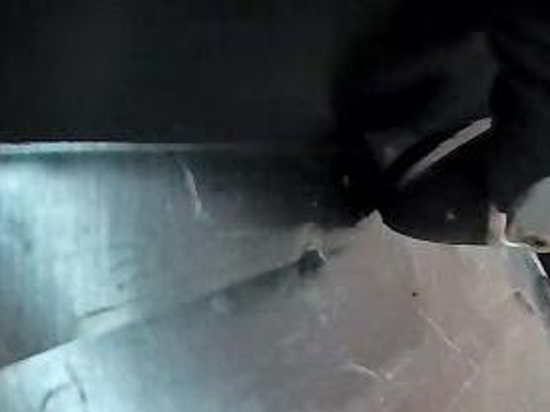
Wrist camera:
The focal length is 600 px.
How far back from the lens is pixel (467, 114)? Roughly is fine.
10 cm
Distance from camera: which is greater, pixel (214, 92) or pixel (411, 375)?
Pixel (411, 375)
Measure the straight-line distance from pixel (305, 146) to pixel (214, 92). Roughly is fine.
3 cm
Need depth of pixel (305, 146) from the camera. Roughly is fine.
11 cm
how much further back is pixel (367, 213) compared to pixel (118, 74)
Roughly is fine.
5 cm
I want to know how far pixel (373, 323) is from the camera. Roughly is fine.
11 cm
